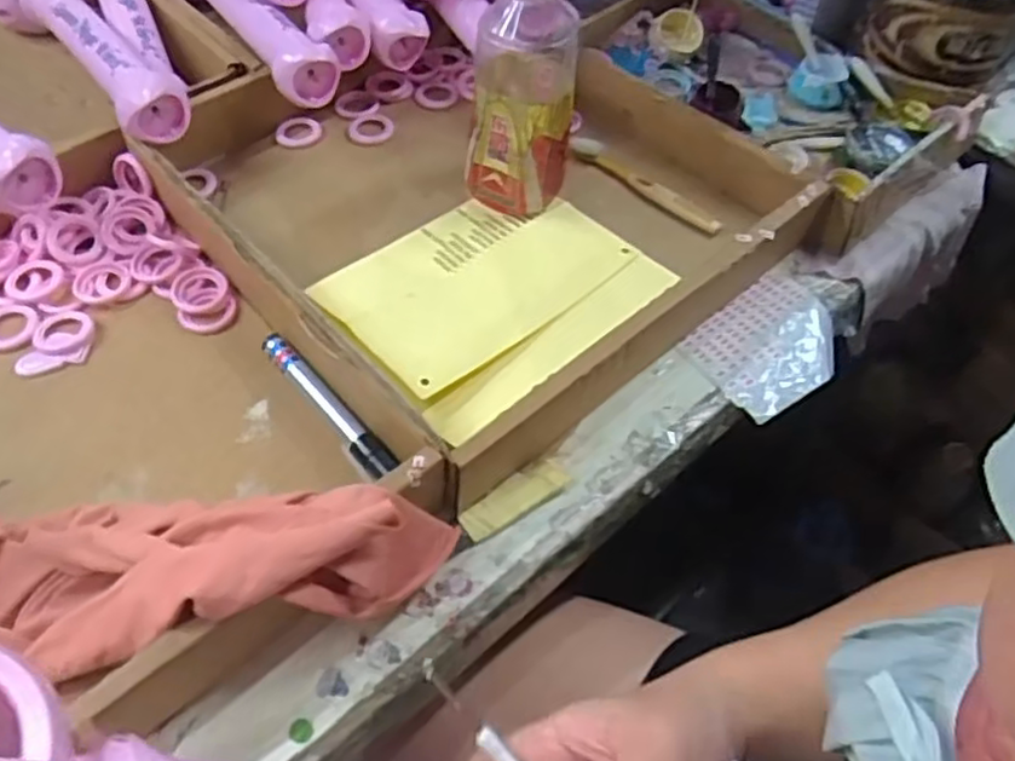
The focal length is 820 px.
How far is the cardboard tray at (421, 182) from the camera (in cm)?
60.9
